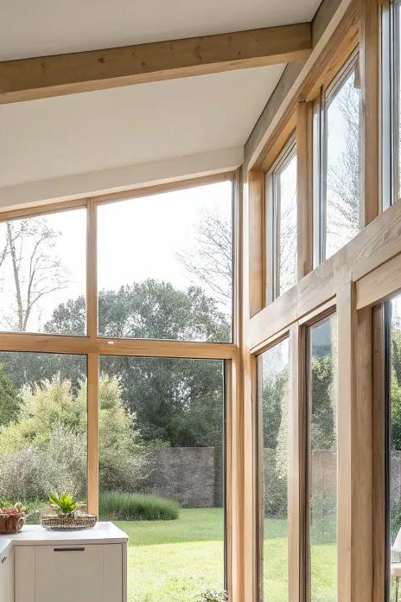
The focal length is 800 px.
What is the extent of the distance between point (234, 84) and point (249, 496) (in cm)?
264

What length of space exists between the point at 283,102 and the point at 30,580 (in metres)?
3.05

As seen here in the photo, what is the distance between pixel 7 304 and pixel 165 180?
4.60 feet

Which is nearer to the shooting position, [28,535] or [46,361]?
[28,535]

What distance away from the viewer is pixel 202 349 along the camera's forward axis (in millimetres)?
5820

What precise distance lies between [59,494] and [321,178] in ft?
9.02

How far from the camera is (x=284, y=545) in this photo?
15.2ft

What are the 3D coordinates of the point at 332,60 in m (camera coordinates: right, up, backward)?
(0.64, 1.14, -4.08)

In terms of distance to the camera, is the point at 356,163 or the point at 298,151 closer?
the point at 356,163

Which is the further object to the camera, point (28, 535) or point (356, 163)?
point (28, 535)

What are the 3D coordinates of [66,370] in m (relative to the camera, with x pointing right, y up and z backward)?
(-0.93, -0.49, -5.62)

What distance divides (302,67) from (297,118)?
29cm

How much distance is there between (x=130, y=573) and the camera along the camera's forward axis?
5.46 meters

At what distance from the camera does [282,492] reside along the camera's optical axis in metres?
4.75

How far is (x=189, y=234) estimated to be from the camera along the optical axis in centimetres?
599

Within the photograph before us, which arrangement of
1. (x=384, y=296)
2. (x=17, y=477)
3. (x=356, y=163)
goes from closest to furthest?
(x=384, y=296)
(x=356, y=163)
(x=17, y=477)

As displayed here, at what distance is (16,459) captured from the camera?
5.44m

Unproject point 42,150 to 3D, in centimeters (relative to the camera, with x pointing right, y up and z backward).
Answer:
(-92, 86, -500)

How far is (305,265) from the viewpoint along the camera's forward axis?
4307 mm

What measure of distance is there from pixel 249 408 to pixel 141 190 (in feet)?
5.73

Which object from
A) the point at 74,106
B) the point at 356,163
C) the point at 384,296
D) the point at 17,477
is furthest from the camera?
the point at 17,477

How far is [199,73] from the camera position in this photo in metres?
4.26

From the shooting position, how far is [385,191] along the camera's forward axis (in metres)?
3.29
